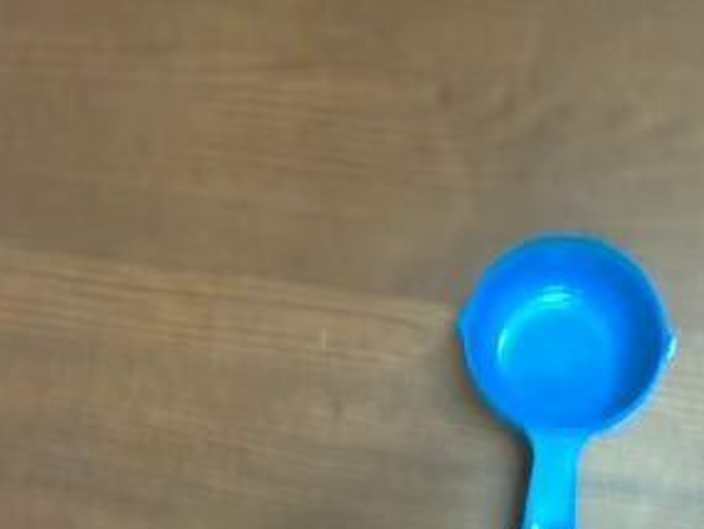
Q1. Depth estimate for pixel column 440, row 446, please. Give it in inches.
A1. 14.8

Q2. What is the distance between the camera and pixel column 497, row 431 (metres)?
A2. 0.372

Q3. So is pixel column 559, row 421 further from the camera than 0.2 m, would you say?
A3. Yes

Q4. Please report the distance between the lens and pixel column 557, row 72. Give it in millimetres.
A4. 434

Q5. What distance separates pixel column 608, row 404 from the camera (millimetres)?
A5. 359

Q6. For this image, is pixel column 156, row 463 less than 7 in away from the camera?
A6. No

